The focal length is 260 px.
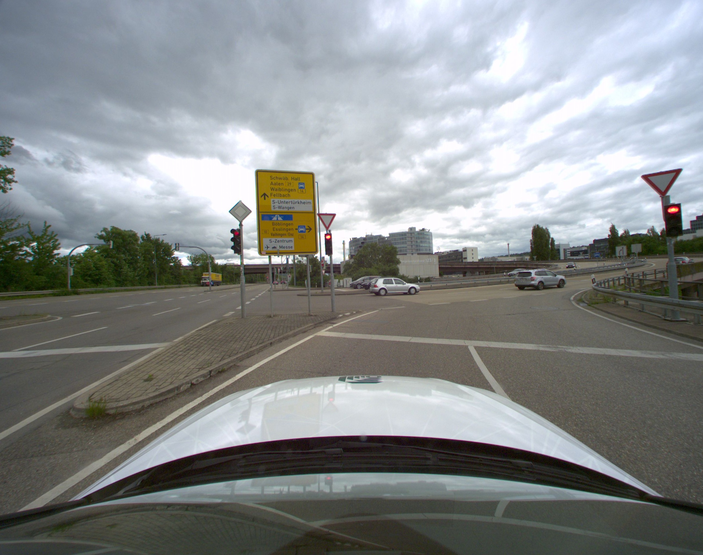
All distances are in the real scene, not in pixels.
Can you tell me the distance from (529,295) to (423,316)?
11417 mm

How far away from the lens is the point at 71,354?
551cm

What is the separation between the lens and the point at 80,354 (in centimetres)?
551

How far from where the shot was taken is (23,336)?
757 centimetres

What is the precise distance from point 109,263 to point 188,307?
37.6 meters

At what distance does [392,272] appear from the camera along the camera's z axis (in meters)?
53.2

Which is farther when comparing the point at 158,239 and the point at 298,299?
the point at 158,239

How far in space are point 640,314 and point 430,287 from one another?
19.2m

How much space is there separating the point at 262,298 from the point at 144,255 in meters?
43.4

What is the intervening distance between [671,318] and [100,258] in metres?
55.3

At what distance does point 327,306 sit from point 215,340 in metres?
8.61

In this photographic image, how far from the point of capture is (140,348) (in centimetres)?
598

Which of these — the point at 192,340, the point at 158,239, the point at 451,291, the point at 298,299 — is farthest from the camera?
the point at 158,239

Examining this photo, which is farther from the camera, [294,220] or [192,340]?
[294,220]

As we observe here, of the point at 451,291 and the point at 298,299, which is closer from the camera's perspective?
the point at 298,299

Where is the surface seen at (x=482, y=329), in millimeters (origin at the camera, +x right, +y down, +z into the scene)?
(3445, 1457, 7180)

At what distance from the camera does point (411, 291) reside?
21362 millimetres

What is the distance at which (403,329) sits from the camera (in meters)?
7.34

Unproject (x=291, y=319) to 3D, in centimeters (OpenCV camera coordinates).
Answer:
(-231, 153, 937)

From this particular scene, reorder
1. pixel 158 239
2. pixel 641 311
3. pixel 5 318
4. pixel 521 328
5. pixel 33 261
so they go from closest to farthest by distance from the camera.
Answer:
pixel 521 328
pixel 641 311
pixel 5 318
pixel 33 261
pixel 158 239

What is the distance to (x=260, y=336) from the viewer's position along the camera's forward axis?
20.6 feet

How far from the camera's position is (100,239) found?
1599 inches

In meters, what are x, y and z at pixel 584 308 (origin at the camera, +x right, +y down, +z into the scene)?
(9.25, 1.32, 10.68)
